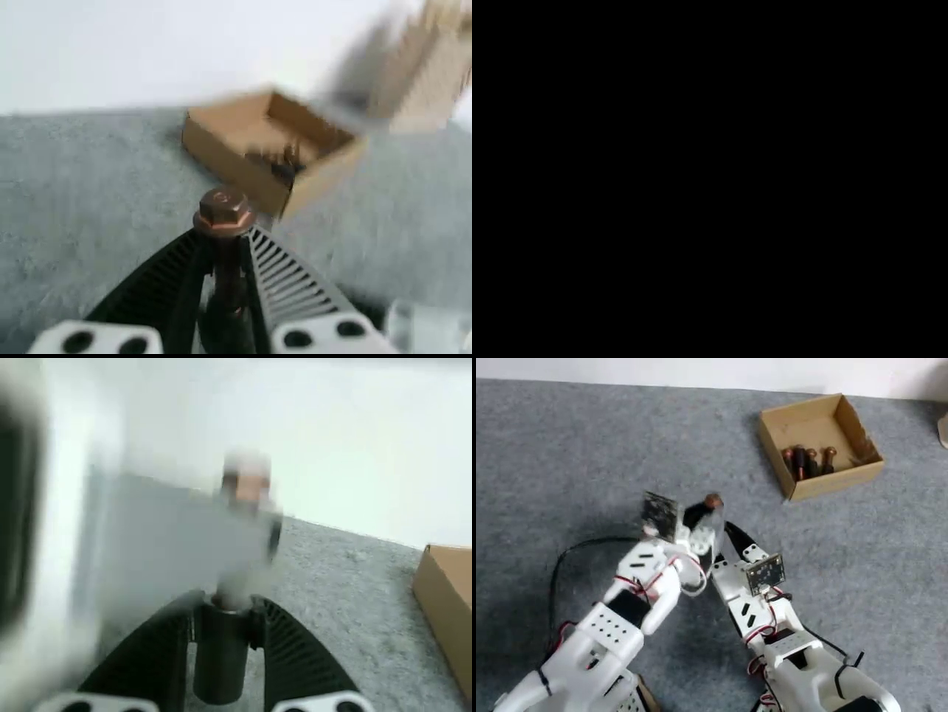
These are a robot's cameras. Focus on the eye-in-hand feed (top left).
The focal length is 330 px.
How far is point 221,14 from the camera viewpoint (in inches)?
16.64

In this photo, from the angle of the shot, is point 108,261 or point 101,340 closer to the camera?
point 101,340

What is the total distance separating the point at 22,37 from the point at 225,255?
372 millimetres

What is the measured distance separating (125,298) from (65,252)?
7.52 inches

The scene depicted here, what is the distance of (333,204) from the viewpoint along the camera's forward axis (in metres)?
0.36

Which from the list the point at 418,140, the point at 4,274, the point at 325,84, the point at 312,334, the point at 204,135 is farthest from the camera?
the point at 325,84

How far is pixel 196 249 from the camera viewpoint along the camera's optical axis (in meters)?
0.11

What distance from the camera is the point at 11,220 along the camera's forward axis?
0.26 metres

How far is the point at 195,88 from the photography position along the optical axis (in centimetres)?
47.7

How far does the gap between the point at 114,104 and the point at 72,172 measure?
14.0cm

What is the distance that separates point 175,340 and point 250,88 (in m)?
0.47

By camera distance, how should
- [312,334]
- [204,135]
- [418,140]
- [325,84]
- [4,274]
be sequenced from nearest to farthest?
[312,334] → [4,274] → [204,135] → [418,140] → [325,84]

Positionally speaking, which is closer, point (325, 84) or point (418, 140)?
point (418, 140)

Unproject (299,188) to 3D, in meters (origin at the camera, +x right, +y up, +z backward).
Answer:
(0.062, -0.012, -0.327)

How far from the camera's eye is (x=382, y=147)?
0.47 metres

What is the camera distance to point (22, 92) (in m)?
0.39

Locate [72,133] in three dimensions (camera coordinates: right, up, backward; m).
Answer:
(-0.177, 0.046, -0.360)

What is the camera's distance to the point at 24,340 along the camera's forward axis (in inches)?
8.03

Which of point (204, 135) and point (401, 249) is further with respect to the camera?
point (204, 135)

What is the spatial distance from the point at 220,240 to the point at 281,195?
0.712 ft

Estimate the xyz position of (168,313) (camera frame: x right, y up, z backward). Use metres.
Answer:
(-0.018, -0.036, -0.088)

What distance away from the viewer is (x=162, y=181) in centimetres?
32.8

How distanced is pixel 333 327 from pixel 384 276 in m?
0.26
